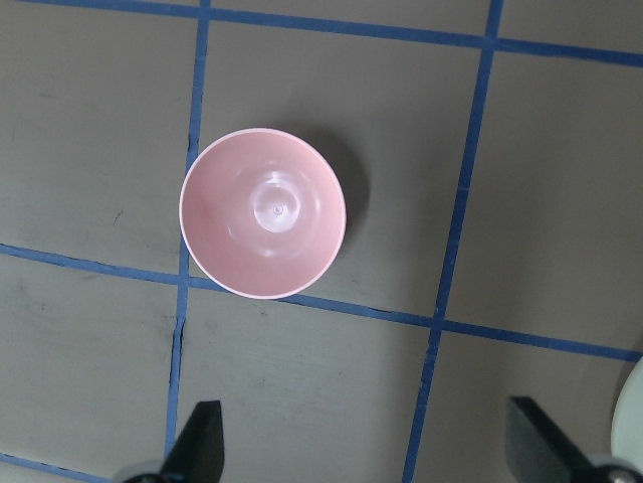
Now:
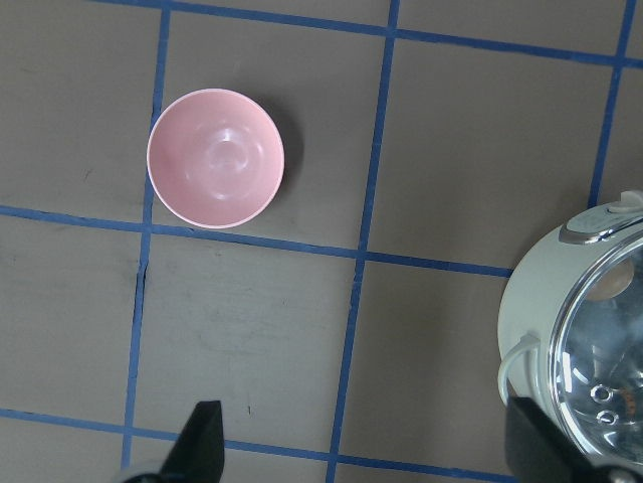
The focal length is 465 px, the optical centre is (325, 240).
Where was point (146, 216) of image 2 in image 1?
[182, 267]
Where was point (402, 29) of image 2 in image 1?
[505, 39]
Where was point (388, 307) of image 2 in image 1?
[468, 387]
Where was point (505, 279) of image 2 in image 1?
[626, 364]
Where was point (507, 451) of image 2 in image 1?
on the gripper
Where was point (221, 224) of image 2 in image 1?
[267, 294]
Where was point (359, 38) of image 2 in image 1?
[446, 52]
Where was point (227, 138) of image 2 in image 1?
[276, 181]
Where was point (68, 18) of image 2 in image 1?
[91, 33]
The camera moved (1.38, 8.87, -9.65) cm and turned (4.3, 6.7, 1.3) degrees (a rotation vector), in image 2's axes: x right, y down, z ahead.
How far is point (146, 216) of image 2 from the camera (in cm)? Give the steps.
Match in image 1: (182, 267)
Lens distortion: small
Without the rotation = (182, 267) rotated by (-4.3, -6.7, -1.3) degrees = (120, 308)
Disparity in y = 308 − 216 = 92 px
Pixels from centre = 308 − 240 = 68 px
Depth = (focal length × move down − pixels from centre × move ahead) ÷ disparity = (465 × 8.87 − 68 × (-9.65)) ÷ 92 = (4124.55 − (-656.2)) ÷ 92 = 4780.75 ÷ 92 = 52.0 cm
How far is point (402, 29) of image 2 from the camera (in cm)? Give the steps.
Match in image 1: (505, 39)
Lens distortion: small
Without the rotation = (505, 39) rotated by (-4.3, -6.7, -1.3) degrees = (437, 82)
Disparity in y = 82 − 29 = 53 px
Pixels from centre = 82 − 240 = -158 px
Depth = (focal length × move down − pixels from centre × move ahead) ÷ disparity = (465 × 8.87 − (-158) × (-9.65)) ÷ 53 = (4124.55 − 1524.7) ÷ 53 = 2599.85 ÷ 53 = 49.1 cm
